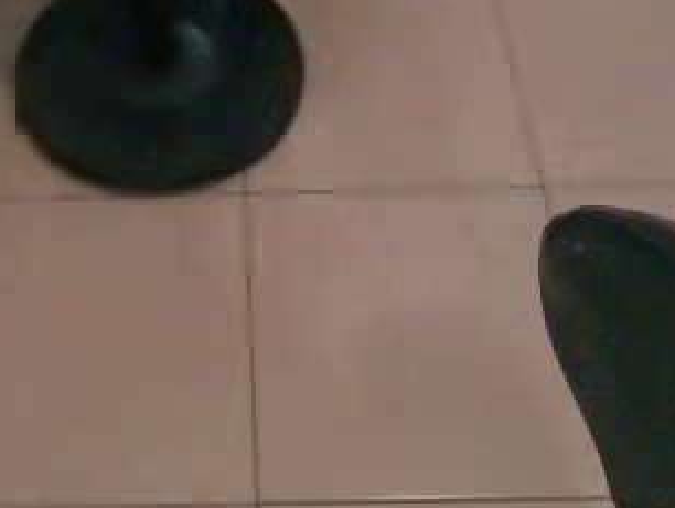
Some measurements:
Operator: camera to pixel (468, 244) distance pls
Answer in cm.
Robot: 83.6
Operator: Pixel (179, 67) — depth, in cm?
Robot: 85.3
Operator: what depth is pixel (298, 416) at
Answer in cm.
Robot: 75.6
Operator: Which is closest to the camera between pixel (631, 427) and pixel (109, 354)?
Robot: pixel (631, 427)
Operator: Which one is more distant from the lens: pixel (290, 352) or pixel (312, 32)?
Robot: pixel (312, 32)
